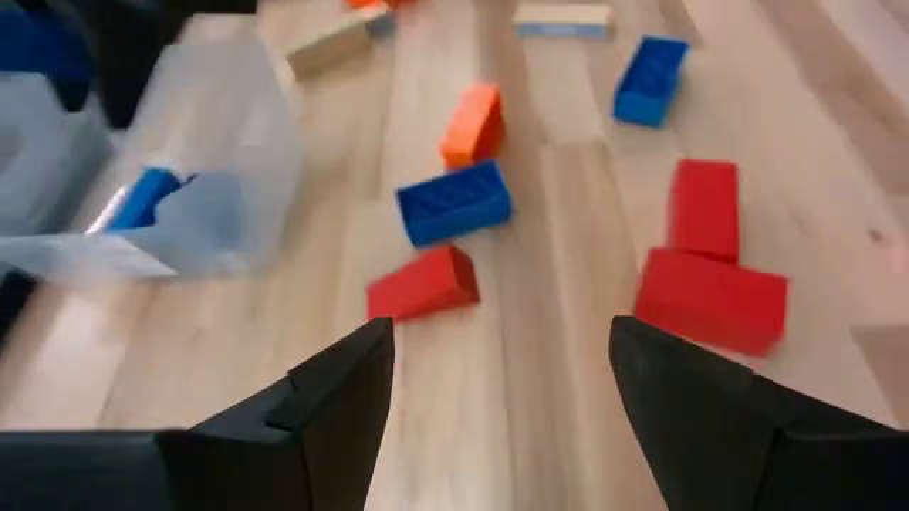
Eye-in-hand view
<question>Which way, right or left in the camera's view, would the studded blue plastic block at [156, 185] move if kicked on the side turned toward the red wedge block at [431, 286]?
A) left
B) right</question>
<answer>A)</answer>
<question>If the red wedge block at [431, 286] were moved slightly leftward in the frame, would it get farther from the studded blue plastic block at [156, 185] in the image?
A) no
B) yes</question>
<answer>A)</answer>
